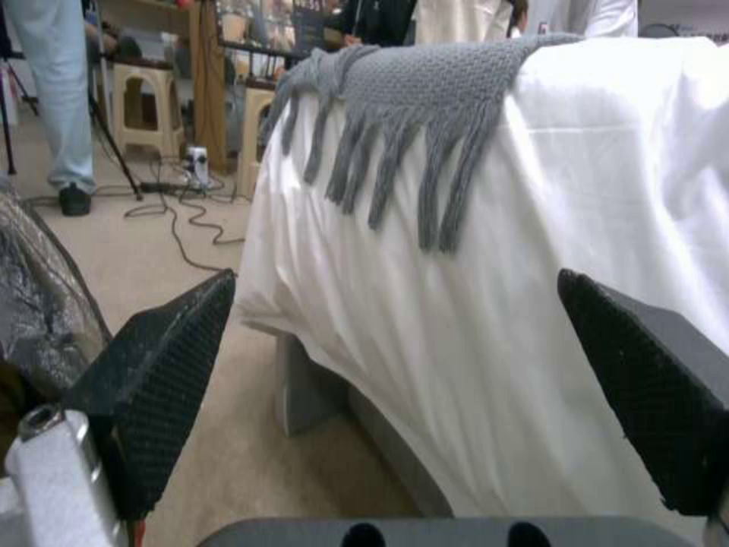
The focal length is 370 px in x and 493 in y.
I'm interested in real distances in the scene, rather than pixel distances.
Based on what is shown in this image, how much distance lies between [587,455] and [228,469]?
550 millimetres

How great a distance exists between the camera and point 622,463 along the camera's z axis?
20.5cm

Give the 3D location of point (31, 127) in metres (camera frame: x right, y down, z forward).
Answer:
(-2.156, -0.694, 2.373)

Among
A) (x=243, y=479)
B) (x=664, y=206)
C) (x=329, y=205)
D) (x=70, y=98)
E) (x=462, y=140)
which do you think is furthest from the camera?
(x=70, y=98)

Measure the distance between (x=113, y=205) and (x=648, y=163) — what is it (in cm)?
183.3

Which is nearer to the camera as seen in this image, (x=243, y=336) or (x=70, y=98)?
(x=243, y=336)

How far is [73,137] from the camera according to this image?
136.8 centimetres

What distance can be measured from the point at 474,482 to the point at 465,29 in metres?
1.02

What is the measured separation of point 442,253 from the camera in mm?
300

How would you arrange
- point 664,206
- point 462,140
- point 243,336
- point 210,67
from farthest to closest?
point 210,67, point 243,336, point 462,140, point 664,206

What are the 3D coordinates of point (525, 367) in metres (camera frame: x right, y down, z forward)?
(0.106, 0.048, 0.248)

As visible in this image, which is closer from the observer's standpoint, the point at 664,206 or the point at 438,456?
the point at 664,206

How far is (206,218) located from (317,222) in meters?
1.33

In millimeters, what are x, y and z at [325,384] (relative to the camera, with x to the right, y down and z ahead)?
(-76, 155, 682)

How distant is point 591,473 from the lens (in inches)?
8.51

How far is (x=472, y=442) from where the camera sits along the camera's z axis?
0.28 m

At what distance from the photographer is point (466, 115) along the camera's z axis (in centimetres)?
29.1

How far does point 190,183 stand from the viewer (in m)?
1.86

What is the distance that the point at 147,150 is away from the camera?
7.064 feet

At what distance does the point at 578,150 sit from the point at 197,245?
1.34m

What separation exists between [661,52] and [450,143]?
135 millimetres

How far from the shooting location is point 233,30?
170.4 cm

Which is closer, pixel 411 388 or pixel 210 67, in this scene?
pixel 411 388
